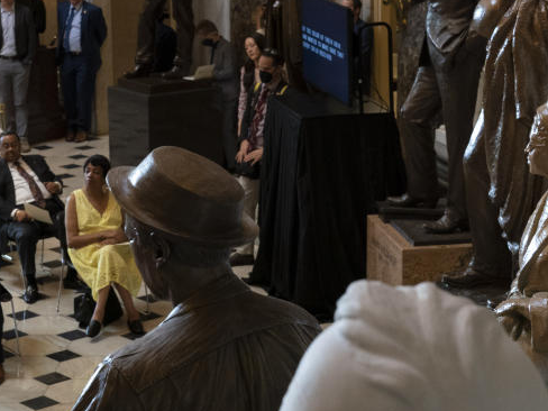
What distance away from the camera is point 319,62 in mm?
9707

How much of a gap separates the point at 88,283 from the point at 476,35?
150 inches

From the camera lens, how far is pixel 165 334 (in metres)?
3.04

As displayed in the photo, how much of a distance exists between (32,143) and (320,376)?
547 inches

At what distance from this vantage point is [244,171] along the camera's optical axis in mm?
10597

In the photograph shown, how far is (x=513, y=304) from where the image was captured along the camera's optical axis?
14.3ft

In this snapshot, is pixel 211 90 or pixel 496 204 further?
pixel 211 90

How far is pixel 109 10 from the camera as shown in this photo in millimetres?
15710

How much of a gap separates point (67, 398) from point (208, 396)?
571 centimetres

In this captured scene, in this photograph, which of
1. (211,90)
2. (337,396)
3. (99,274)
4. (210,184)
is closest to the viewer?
(337,396)

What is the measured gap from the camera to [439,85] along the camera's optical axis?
8016mm

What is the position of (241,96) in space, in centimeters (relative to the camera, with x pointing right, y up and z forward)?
(-25, 84, 1085)

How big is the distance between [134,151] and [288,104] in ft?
11.4

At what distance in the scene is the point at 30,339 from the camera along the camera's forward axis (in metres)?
9.52

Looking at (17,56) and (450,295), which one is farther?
(17,56)

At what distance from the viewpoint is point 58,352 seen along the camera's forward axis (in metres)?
9.30

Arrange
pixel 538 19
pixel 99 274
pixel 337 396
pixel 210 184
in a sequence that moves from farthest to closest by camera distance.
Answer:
pixel 99 274 → pixel 538 19 → pixel 210 184 → pixel 337 396

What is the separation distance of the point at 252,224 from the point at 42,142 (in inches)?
480

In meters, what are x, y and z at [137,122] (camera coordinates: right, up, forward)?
(-1.24, 0.75, 12.78)

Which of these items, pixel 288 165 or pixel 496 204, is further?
pixel 288 165

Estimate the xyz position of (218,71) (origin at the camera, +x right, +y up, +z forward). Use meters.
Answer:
(-0.51, 1.22, 12.85)

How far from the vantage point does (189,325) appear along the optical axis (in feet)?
10.0

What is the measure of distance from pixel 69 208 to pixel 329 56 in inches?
80.2
